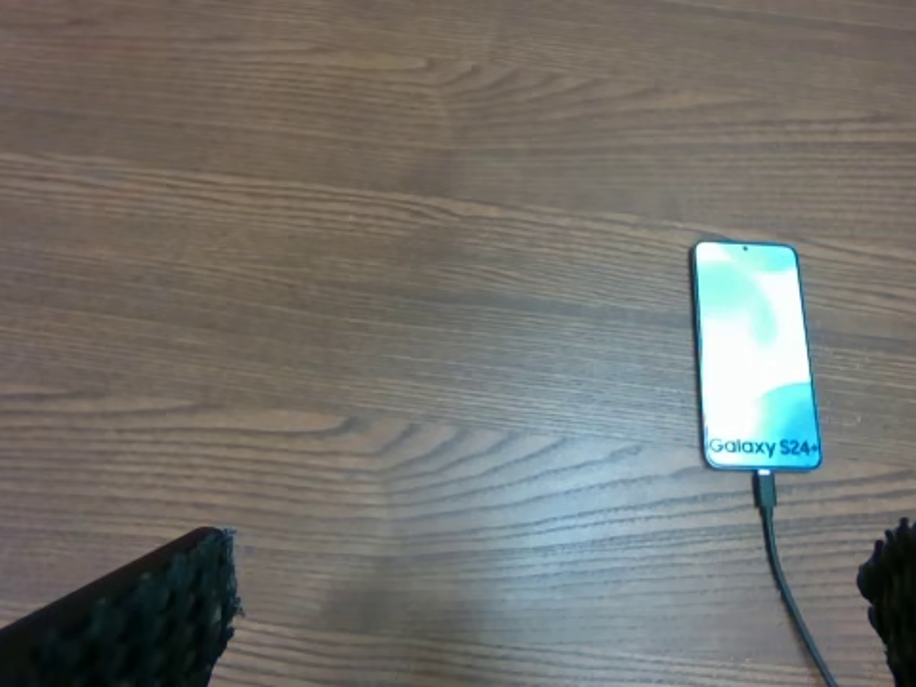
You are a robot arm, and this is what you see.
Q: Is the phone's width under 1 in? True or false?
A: False
